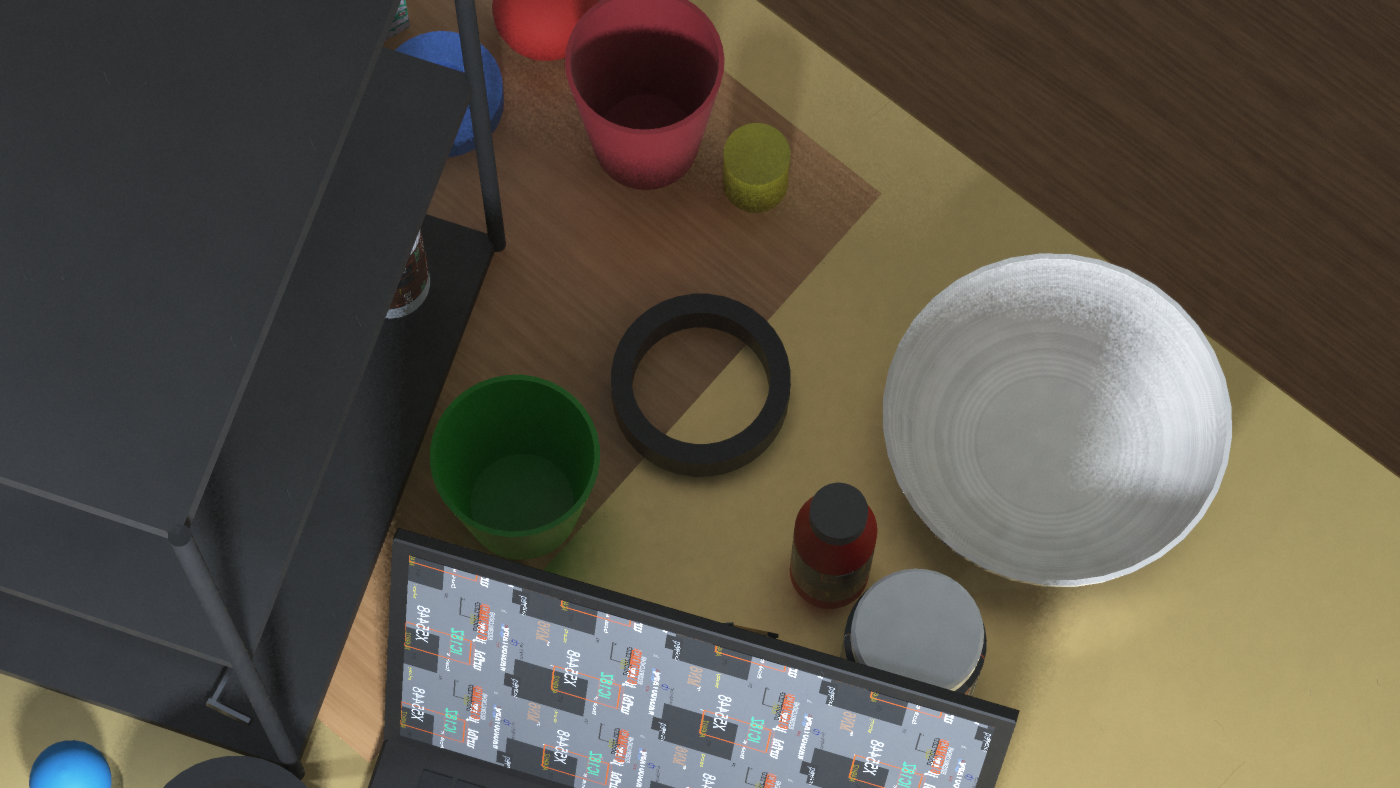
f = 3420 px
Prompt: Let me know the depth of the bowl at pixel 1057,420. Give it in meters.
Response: The bowl at pixel 1057,420 sits about 1.89 metres away.

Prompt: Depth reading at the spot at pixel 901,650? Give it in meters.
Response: 1.75 metres, roughly.

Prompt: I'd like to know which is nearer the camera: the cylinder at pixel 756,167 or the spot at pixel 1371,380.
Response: The cylinder at pixel 756,167 is nearer the lens.

